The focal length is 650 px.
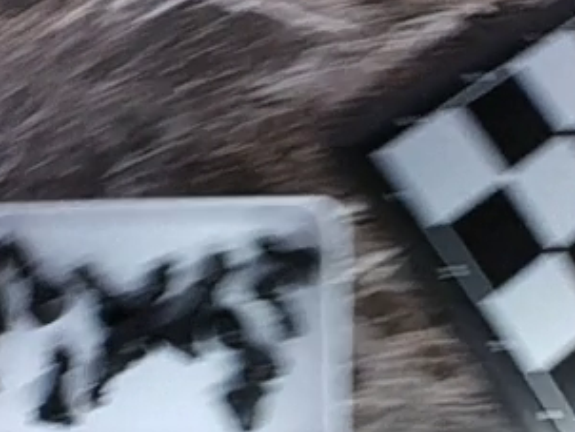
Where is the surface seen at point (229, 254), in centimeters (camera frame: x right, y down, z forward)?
(-2.1, 1.3, 23.3)

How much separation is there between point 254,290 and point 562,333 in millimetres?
112

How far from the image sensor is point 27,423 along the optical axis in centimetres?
22.3

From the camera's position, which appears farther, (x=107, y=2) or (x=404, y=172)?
(x=107, y=2)

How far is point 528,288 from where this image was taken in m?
0.220

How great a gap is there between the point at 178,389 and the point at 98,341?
3.4 cm

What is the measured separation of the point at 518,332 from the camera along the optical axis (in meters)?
0.217

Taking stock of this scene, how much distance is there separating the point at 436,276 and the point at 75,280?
0.426ft

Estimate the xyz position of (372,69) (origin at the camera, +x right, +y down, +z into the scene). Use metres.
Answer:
(0.032, -0.057, 0.248)

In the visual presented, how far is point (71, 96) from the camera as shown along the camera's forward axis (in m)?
0.246

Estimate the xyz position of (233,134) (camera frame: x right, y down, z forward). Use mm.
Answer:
(-20, -31, 244)

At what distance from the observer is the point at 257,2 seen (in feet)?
0.828

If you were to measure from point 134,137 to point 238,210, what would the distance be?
0.049 meters

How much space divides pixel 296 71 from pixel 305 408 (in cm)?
12.6

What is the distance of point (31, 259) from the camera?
0.763 ft

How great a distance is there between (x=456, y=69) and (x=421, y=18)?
0.034 m

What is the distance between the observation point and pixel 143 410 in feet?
0.736

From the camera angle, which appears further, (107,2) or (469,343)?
(107,2)

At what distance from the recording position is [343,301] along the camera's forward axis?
234mm

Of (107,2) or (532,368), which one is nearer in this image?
(532,368)

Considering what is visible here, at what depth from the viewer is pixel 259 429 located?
224mm
